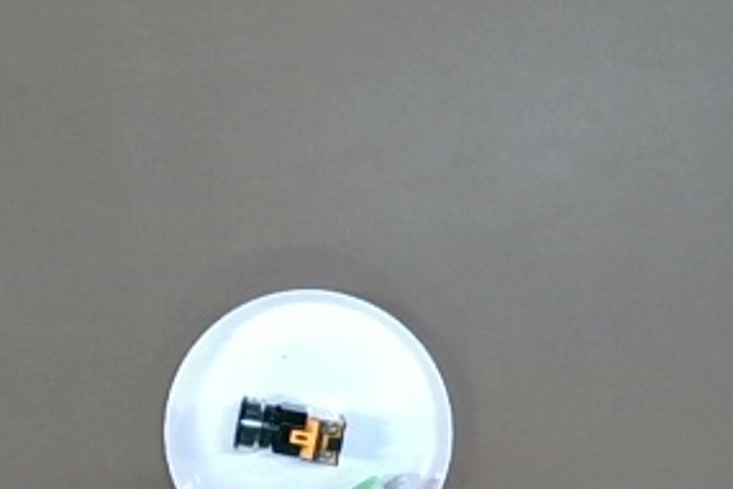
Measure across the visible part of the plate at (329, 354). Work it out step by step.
Real size ~ 18.6 cm
Edges: (165, 432), (452, 432)
Apparent size = 452 - 165 = 287 px
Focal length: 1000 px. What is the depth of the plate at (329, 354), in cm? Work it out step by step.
Distance = focal length * real size / apparent size = 1000 * 18.6 / 287 = 64.8 cm
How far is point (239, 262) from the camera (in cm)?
64.7
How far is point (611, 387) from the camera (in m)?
0.656
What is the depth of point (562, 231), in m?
0.650
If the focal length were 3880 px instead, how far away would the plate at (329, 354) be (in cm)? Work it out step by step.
Distance = focal length * real size / apparent size = 3880 * 18.6 / 287 = 251.5 cm
